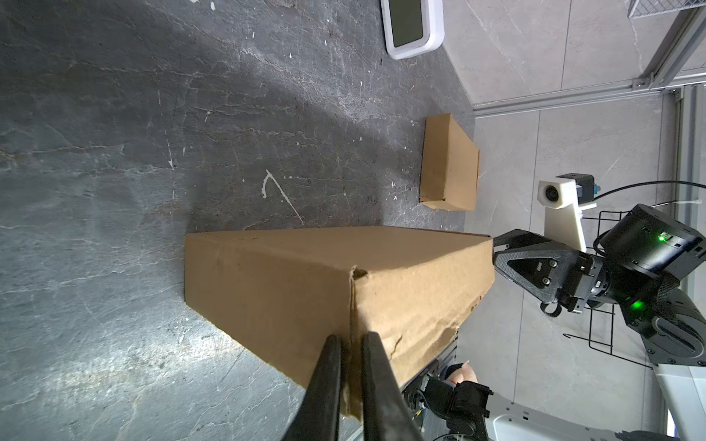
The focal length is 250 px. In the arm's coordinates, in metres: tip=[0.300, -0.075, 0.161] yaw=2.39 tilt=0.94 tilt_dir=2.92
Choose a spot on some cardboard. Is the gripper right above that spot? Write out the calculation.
Cardboard: pixel (283, 287)
Spot straight below the gripper: (310, 331)
Gap right in the image ≈ -0.004 m
Gap up in the image ≈ 0.016 m
Image right, in the arm's axes = (cos(yaw), sin(yaw)) = (cos(2.39), sin(2.39)) = (-0.731, 0.683)
Image up, in the arm's axes = (-sin(yaw), cos(yaw)) = (-0.683, -0.731)
Move = gap right · image right + gap up · image up = -0.004 · (-0.731, 0.683) + 0.016 · (-0.683, -0.731) = (-0.008, -0.014) m
New position = tip + move = (0.300, -0.075) + (-0.008, -0.014) = (0.292, -0.089) m
Distance to move = √((-0.008)² + (-0.014)²) = 0.016 m
Lined up (within 0.02 m)? 0.016 < 0.02, so yes
